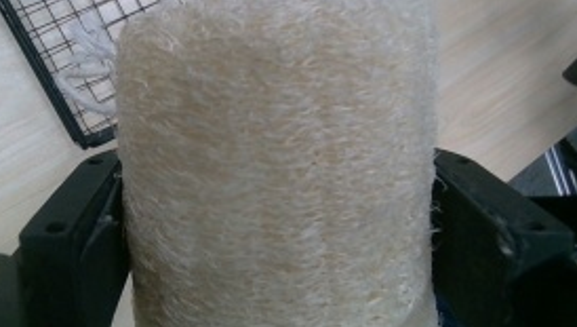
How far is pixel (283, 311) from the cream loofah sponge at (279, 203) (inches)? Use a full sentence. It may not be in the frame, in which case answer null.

Between pixel (283, 311) and the cream loofah sponge at (279, 203), the distance is 0.7 in.

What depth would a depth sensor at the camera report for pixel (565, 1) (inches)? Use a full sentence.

The range from the camera to pixel (565, 1) is 18.2 in.

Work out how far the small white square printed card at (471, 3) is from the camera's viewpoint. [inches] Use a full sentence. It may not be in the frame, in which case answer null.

null

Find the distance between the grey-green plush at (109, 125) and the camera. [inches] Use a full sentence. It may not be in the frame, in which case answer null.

null

